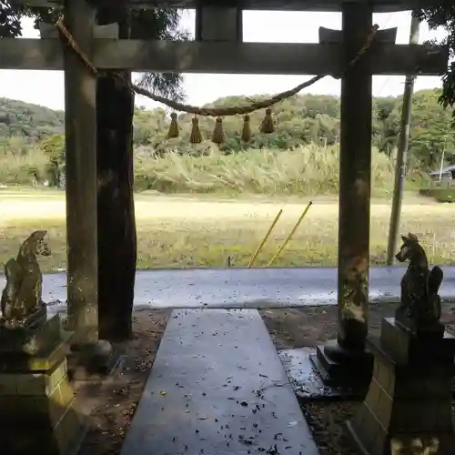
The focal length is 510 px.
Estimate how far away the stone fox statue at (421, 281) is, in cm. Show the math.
Edge pixels: (416, 236), (416, 330)
Actual span ≈ 37.3 cm
Span in the image = 330 - 236 = 94 px
Depth = focal length × actual span / span in the image = 510 × 37.3 / 94 = 202.4 cm
